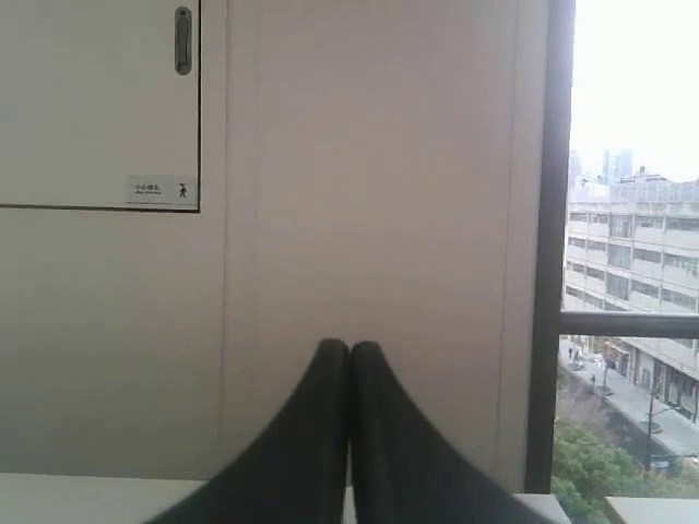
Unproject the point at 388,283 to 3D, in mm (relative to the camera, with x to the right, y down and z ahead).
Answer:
(82, 91, 1112)

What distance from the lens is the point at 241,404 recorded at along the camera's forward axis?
1.118 metres

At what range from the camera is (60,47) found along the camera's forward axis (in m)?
1.082

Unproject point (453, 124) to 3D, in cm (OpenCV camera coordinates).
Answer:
(21.3, -23.2, 109.4)

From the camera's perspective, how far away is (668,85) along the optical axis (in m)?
1.148

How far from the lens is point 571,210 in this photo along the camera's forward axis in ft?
3.897

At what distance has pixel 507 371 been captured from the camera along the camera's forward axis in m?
1.132

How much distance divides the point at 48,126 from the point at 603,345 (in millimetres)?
1280

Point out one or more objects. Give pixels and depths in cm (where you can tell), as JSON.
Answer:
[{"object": "dark-framed window", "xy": [628, 274]}, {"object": "beige panelled wall", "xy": [360, 164], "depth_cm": 109.6}]

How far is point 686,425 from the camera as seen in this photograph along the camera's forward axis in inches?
49.02

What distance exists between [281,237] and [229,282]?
140 mm

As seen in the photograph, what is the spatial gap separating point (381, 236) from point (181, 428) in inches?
22.53

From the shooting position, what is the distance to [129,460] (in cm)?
111.9

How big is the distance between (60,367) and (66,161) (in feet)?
1.375

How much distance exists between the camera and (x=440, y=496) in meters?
0.064
